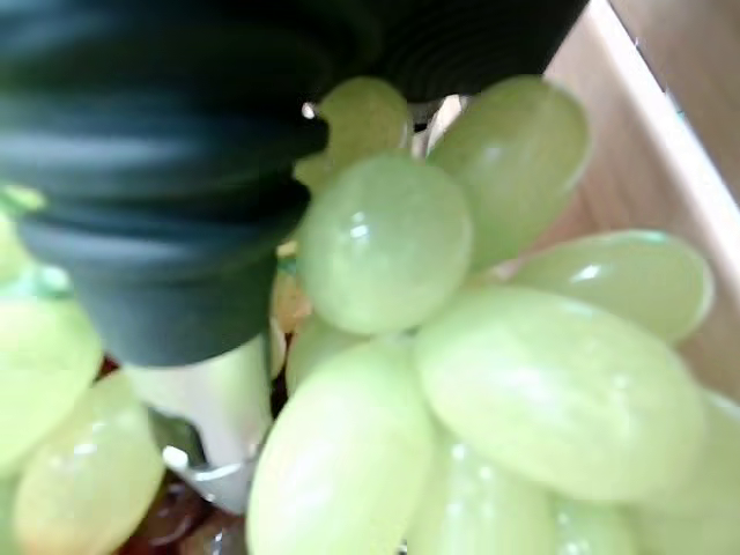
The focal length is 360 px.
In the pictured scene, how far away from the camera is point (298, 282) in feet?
0.247

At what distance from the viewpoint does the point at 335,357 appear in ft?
0.237

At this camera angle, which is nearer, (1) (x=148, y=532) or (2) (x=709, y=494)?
(2) (x=709, y=494)

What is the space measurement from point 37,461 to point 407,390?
7.3cm

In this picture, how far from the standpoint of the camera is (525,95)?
0.069 m

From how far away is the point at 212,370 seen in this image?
0.062 m

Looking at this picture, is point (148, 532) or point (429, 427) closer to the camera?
point (429, 427)

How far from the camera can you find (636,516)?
6.7 cm

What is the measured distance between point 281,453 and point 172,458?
0.022m

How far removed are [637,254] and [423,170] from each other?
0.049 meters

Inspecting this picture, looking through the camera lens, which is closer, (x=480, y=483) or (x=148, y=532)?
(x=480, y=483)

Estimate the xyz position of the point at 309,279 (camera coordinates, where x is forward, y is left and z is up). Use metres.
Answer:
(0.067, 0.008, 0.003)

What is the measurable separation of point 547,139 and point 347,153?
39mm

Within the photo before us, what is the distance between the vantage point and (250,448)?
2.81 inches

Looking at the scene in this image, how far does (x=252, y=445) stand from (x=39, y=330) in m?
0.043

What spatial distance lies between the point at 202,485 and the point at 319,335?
0.037m

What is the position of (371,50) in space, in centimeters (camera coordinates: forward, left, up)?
(6.7, -0.4, 4.5)

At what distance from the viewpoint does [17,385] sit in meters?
0.066

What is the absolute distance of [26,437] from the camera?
2.74 inches

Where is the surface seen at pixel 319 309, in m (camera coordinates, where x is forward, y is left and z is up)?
(0.069, 0.006, -0.003)

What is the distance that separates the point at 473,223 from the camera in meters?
0.071
